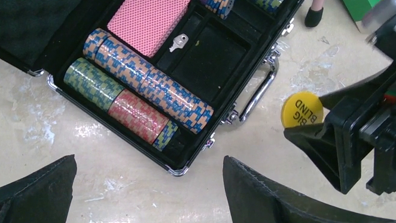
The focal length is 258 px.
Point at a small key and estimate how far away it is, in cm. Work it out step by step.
Location: (178, 42)
Opposite edges: (172, 52), (184, 34)
Size in pixels = √((184 - 172)² + (52 - 34)²) = 22 px
Physical size ≈ 3.1 cm
Distance from the camera = focal length · physical size / size in pixels = 258 · 3.1 / 22 = 36.4 cm
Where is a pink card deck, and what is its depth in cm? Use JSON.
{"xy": [149, 11], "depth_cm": 33.1}
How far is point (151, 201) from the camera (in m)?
0.349
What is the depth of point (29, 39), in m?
0.287
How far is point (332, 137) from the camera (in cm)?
18.4
